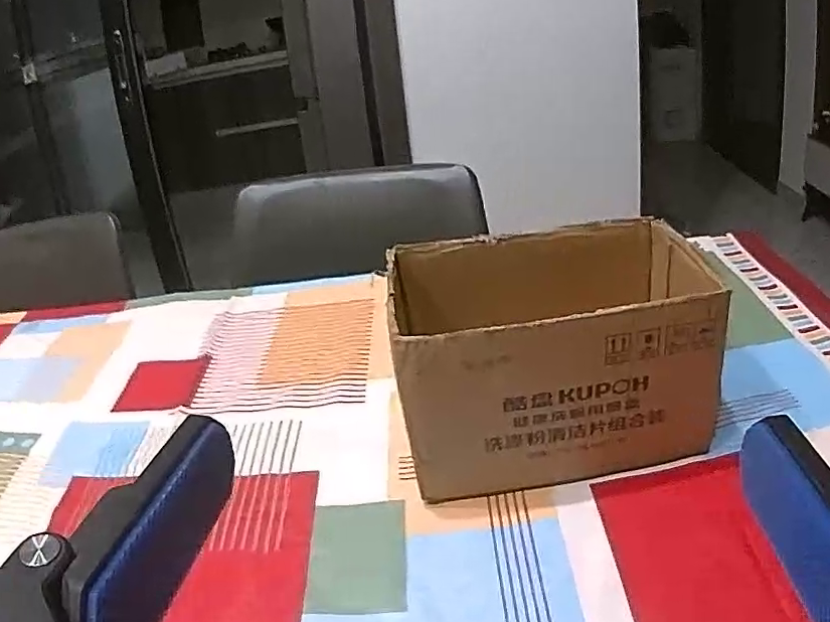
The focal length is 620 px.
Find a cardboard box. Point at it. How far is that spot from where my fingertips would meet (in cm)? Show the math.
Where the fingertips would meet: at (485, 406), depth: about 13.1 cm
Cardboard box: at (569, 352), depth: about 39.6 cm
Forward = object depth - fingertip depth = 39.6 - 13.1 = 26.5 cm
Right of the fingertips: about 5.4 cm
Down from the fingertips: about 3.5 cm
Total distance = sqrt(forward^2 + right^2 + down^2) = sqrt(26.5^2 + 5.4^2 + 3.5^2) = 27.3 cm
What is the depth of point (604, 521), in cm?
41.3
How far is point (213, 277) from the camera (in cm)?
241.2
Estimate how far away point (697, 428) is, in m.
0.444
